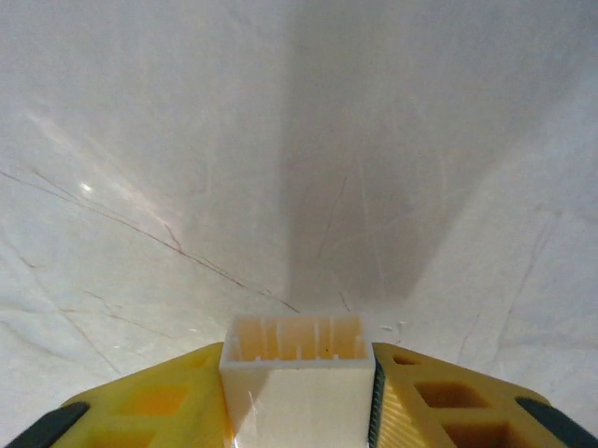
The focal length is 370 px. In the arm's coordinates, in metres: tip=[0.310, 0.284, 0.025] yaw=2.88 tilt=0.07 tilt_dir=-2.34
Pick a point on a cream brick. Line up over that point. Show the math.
Cream brick: at (297, 373)
Where the gripper would land: (300, 363)
Gap right in the picture ≈ -0.002 m
Gap up in the picture ≈ 0.010 m (measured parallel to the ground, though from here the point appears below the landing spot)
Picture right, in the arm's axes = (cos(yaw), sin(yaw)) = (cos(2.88), sin(2.88)) = (-0.966, 0.259)
Picture up, in the arm's axes = (-sin(yaw), cos(yaw)) = (-0.259, -0.966)
Move = gap right × picture right + gap up × picture up = -0.002 × (-0.966, 0.259) + 0.010 × (-0.259, -0.966) = (-0.001, -0.010) m
New position = tip + move = (0.310, 0.284) + (-0.001, -0.010) = (0.309, 0.274) m
Length of the move = √((-0.001)² + (-0.010)²) = 0.010 m
Lined up to begin with (within 0.02 m)? 0.010 < 0.02, so yes
